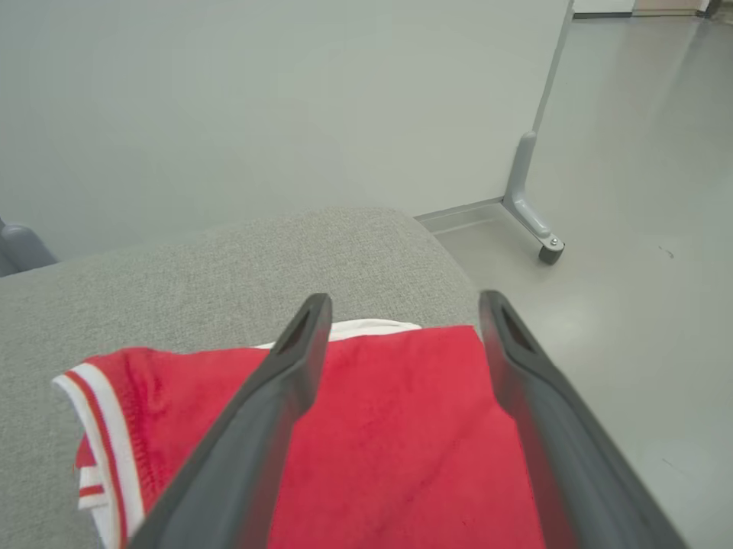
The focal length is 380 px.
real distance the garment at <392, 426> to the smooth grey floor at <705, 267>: 105.0 centimeters
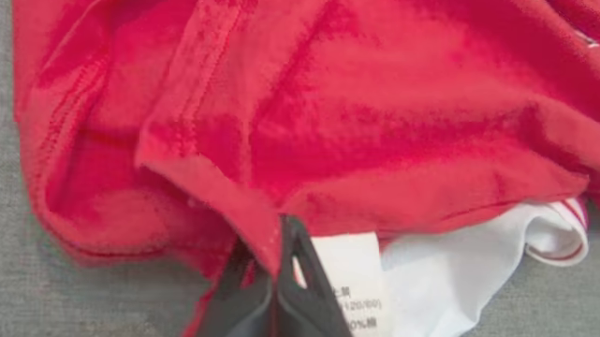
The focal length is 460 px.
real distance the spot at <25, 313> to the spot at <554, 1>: 26.9 centimeters
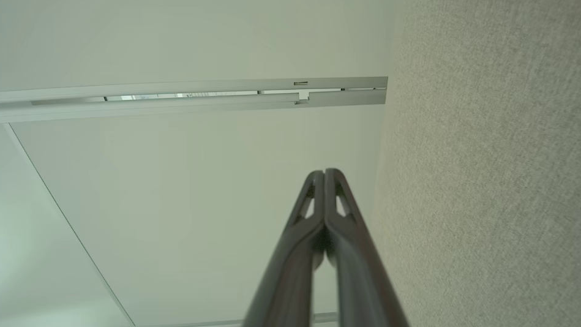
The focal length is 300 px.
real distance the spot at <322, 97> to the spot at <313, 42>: 13.3 centimeters
